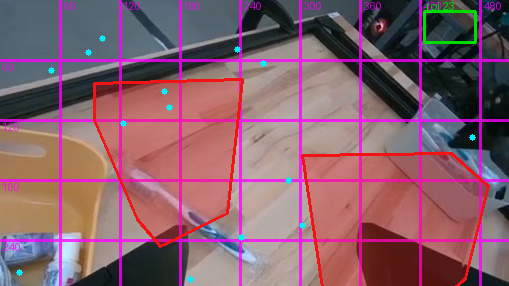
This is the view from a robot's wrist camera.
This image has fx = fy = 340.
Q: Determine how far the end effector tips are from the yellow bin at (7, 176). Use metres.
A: 0.272
